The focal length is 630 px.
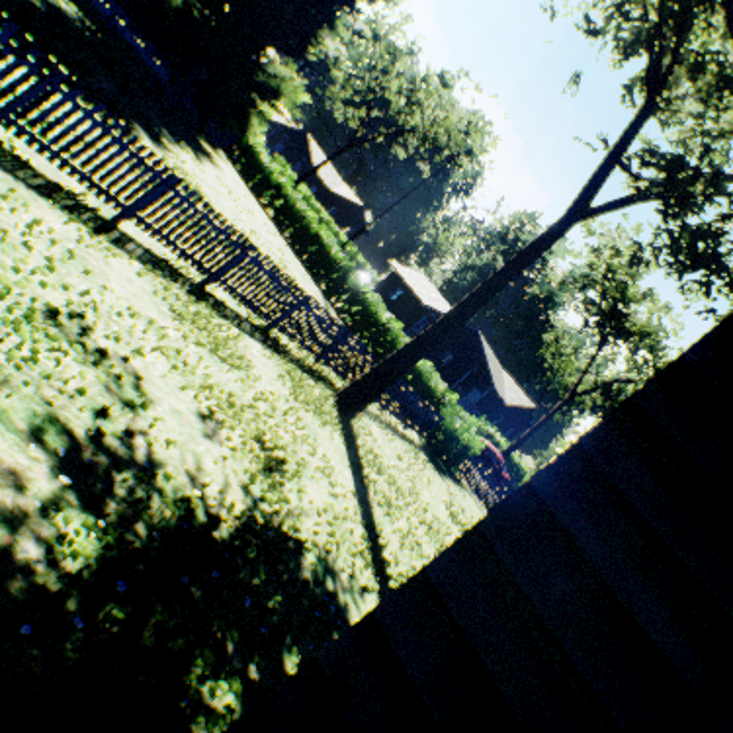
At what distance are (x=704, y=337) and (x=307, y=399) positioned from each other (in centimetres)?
1278

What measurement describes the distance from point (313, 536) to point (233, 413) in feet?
7.32

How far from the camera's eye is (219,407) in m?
9.75

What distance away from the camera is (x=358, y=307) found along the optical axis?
1350 inches

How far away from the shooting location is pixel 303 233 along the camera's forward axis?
36.3 m

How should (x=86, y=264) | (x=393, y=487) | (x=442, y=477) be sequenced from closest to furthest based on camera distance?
1. (x=86, y=264)
2. (x=393, y=487)
3. (x=442, y=477)

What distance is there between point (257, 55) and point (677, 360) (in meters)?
35.1

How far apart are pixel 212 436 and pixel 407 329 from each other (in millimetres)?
57910

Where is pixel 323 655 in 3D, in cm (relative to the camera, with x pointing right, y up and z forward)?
(-13, -98, 230)

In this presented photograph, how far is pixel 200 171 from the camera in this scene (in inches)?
1002

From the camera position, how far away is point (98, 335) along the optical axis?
26.7 ft

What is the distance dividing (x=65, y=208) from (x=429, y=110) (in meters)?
53.9

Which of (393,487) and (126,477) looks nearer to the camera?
(126,477)

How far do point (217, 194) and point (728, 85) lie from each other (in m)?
18.9

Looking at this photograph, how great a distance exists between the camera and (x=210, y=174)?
27189 millimetres

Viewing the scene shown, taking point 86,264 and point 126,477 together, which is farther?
point 86,264

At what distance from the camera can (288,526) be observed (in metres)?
8.93

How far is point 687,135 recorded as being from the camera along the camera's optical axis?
71.0 ft

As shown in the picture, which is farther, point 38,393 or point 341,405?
point 341,405

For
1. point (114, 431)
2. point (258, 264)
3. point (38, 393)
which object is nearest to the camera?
point (38, 393)

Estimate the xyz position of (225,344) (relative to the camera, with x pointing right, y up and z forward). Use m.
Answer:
(-2.56, 0.45, 12.25)

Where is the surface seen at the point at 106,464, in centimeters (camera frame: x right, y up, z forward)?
(-239, -89, 645)

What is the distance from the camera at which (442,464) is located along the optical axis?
2732cm
